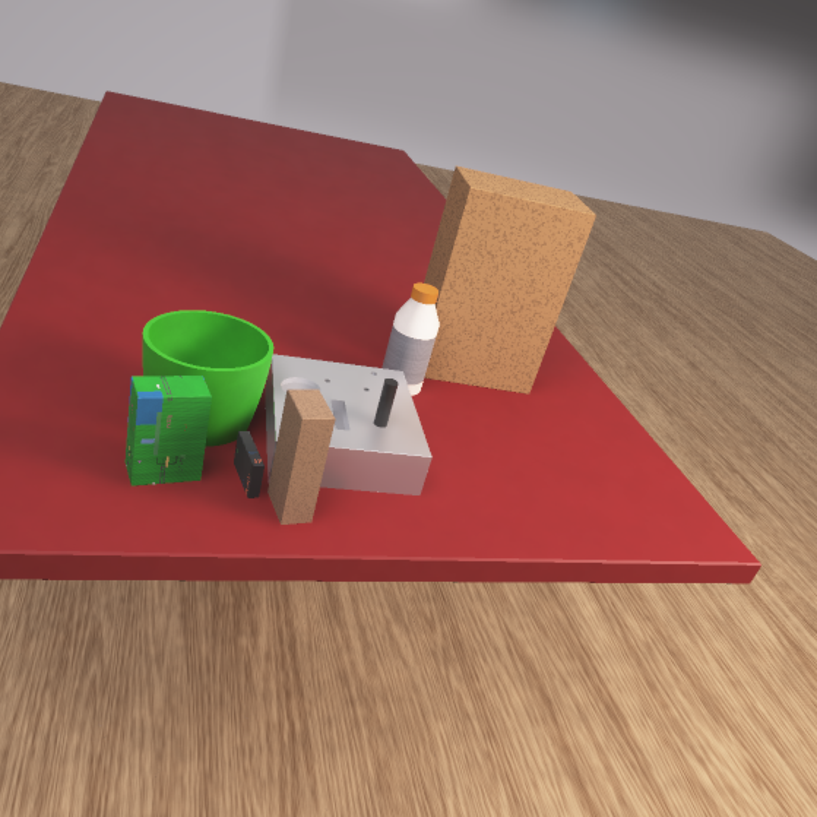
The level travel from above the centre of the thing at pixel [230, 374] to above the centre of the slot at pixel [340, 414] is 13.6 centimeters.
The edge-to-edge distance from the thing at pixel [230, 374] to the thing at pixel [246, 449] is 2.3 centimeters.
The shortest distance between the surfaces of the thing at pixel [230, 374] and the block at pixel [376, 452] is 0.9 centimeters.
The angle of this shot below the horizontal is 29°.
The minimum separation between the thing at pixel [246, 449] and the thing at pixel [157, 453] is 3.5 centimeters.
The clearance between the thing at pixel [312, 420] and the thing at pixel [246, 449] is 1.0 centimeters.
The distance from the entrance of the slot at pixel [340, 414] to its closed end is 1.4 centimeters.
